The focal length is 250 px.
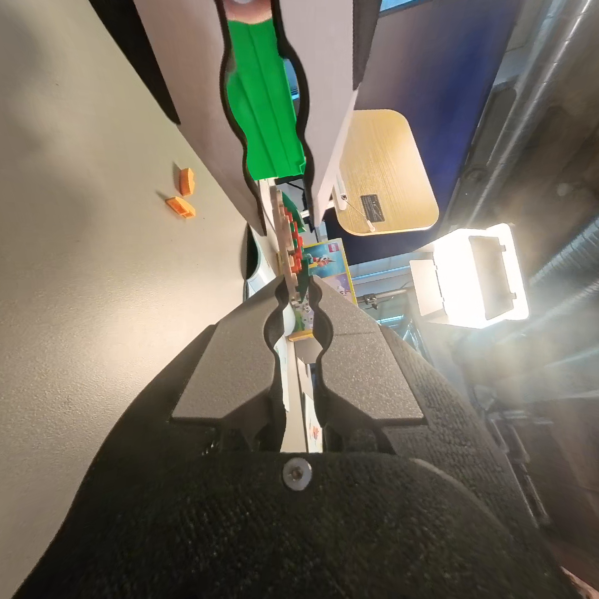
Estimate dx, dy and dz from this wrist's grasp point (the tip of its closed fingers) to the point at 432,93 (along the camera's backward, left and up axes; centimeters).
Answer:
(-114.6, -69.0, 105.3)

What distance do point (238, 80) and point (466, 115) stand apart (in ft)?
5.58

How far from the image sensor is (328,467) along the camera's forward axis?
51mm

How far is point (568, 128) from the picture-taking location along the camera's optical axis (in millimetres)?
2205

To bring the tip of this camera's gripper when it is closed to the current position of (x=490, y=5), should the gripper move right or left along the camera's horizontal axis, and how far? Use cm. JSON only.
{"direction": "right", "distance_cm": 79.4}

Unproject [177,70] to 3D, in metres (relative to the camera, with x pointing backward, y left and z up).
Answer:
(-0.089, 0.043, 0.081)

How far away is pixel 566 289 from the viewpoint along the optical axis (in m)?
2.14

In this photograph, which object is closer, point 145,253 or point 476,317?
point 145,253

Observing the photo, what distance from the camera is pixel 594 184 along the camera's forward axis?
226.7 centimetres

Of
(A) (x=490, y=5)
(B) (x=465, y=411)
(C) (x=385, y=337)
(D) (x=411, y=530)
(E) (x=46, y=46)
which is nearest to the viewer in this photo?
(D) (x=411, y=530)

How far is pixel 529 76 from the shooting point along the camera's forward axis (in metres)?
1.99

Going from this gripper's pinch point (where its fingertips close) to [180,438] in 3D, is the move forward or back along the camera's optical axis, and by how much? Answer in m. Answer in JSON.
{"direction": "back", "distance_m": 0.093}

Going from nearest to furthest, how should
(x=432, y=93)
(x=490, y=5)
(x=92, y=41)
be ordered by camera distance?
(x=92, y=41) < (x=490, y=5) < (x=432, y=93)

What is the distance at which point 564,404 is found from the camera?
281.2 cm

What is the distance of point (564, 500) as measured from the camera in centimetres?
319.6

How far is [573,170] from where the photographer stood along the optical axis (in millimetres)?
2273

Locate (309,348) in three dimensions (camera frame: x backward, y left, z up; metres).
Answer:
(-0.612, -0.023, -0.118)

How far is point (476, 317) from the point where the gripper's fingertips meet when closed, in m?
0.54

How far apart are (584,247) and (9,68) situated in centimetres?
290.9

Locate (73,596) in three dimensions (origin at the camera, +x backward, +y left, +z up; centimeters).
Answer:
(-3.7, 3.3, -4.4)

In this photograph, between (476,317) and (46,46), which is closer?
(46,46)

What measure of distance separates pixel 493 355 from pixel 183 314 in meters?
4.61

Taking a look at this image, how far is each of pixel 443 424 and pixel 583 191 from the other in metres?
3.63

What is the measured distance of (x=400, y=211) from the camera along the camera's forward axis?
1.831ft

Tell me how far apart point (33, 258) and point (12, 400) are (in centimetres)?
4.9

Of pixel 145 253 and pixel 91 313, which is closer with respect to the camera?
pixel 91 313

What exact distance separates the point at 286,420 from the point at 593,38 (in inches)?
133.26
